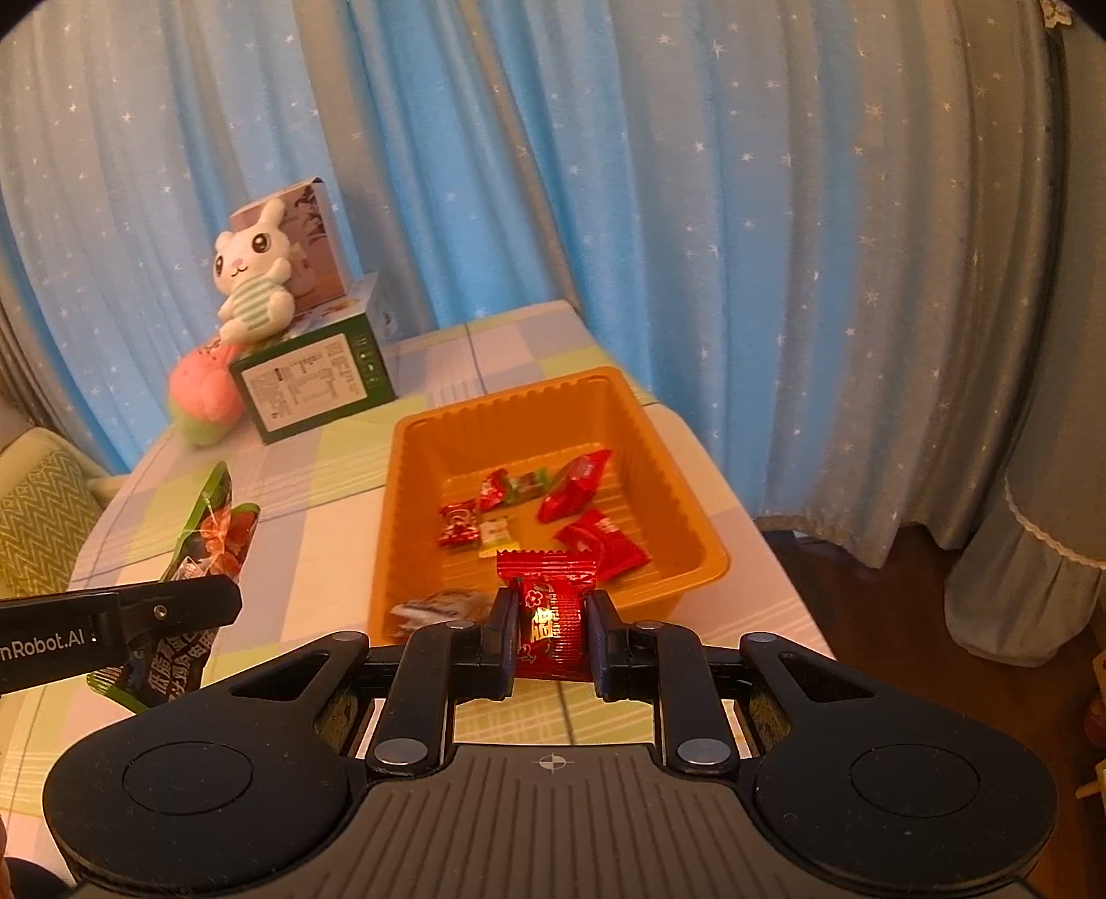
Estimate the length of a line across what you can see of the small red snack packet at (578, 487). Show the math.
Actual span ≈ 3.4 cm
Edge pixels: (556, 476), (593, 495)
Span in pixels = √((593 − 556)² + (495 − 476)²) = 42 px
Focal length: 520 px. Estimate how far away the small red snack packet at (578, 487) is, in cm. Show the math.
Distance from the camera = focal length × actual span ÷ span in pixels = 520 × 3.4 ÷ 42 = 42.1 cm
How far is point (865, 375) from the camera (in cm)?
93.6
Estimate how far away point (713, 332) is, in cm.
88.9
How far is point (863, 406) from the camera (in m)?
0.978
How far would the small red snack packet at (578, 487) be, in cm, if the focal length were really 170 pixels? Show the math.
Distance from the camera = focal length × actual span ÷ span in pixels = 170 × 3.4 ÷ 42 = 13.8 cm
